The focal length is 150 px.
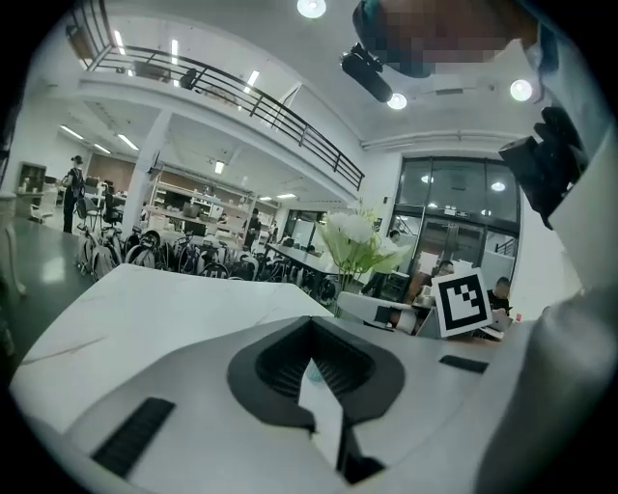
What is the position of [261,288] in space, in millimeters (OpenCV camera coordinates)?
(-186, 163, 550)

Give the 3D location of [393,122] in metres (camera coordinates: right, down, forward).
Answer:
(2.630, -3.872, 3.296)

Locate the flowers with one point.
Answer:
(359, 242)

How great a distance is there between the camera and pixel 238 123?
1.958 meters

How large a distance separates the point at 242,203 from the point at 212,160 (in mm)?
2100

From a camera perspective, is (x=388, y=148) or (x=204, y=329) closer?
(x=204, y=329)

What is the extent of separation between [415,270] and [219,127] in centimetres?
523.3

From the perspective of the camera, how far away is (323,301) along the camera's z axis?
209.4 cm

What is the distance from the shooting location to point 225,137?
6.932ft

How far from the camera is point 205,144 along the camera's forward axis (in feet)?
8.279

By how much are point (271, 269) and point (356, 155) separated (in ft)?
14.530

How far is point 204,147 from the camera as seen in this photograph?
265.9 cm

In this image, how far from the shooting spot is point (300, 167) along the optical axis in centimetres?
294.3

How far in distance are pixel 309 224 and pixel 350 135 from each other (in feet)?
11.569

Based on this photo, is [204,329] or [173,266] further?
[173,266]

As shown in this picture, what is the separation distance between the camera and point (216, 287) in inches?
17.03

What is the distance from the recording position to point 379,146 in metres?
3.847
